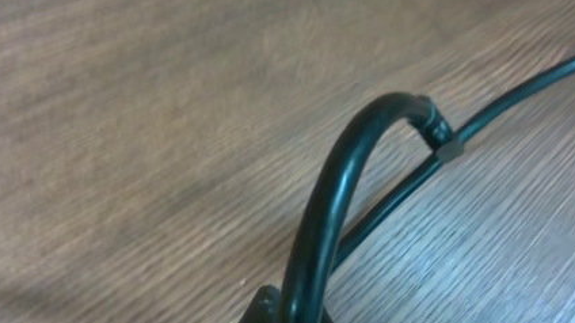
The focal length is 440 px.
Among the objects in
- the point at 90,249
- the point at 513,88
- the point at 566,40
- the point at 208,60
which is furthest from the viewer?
the point at 566,40

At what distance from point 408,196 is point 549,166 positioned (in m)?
0.079

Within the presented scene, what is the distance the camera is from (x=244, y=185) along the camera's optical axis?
0.519 feet

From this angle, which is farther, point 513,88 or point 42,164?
point 513,88

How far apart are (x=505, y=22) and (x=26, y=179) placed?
0.249m

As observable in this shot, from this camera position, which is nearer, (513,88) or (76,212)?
(76,212)

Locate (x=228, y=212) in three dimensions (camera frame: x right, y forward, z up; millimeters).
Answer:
(-20, 152, -17)

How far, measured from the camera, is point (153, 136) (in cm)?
15.9

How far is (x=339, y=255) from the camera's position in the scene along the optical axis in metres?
0.152

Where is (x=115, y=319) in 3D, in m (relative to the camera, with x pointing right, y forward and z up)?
(-0.050, 0.128, -0.046)

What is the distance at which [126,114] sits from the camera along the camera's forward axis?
0.161 m

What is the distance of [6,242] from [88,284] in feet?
0.091

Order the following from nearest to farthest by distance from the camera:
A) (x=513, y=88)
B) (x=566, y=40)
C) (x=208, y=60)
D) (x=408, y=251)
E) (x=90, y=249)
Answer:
(x=90, y=249) → (x=408, y=251) → (x=208, y=60) → (x=513, y=88) → (x=566, y=40)

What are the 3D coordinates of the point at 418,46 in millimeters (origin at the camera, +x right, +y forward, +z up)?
(66, 218, 57)

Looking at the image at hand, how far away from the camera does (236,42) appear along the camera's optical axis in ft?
0.626

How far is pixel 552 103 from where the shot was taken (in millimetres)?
222

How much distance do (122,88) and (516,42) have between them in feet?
0.678

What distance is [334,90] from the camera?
0.625 ft

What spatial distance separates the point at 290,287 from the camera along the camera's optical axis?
7.2 centimetres

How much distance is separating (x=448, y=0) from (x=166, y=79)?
0.545 feet

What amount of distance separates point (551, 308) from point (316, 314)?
13.6cm

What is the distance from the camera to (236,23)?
0.196 m
